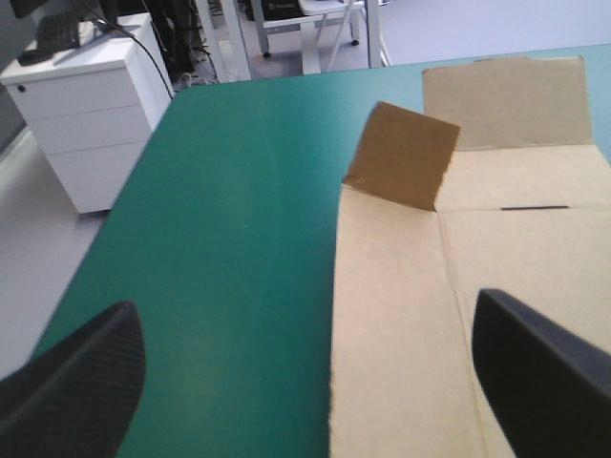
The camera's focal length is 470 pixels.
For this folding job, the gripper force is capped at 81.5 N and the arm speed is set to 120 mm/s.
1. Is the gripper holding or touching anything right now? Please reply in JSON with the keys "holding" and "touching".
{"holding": null, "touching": null}
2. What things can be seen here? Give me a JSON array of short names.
["green tabletop", "tan cardboard-like panels", "two dark gripper fingers", "white cabinet", "dark object on the cabinet", "dark cable", "pale metal legs", "light floor"]
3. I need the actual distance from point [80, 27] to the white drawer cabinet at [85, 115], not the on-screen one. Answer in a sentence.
The Euclidean distance from point [80, 27] to the white drawer cabinet at [85, 115] measures 40.5 cm.
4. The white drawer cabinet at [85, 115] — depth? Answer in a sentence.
From where the picture was taken, the white drawer cabinet at [85, 115] is about 160.2 cm away.
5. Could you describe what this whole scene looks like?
A green tabletop fills much of the view, with flat tan panels that look like cardboard lying on its right side and a flap or two standing up. Two dark, blurry gripper fingers show at the lower left and lower right. Behind the table are a white cabinet, some pale metal legs and a light floor.
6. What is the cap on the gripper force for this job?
The gripper force is capped at 81.5 N.
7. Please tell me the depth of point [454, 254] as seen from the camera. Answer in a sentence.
The scene depth at point [454, 254] is 42.7 cm.
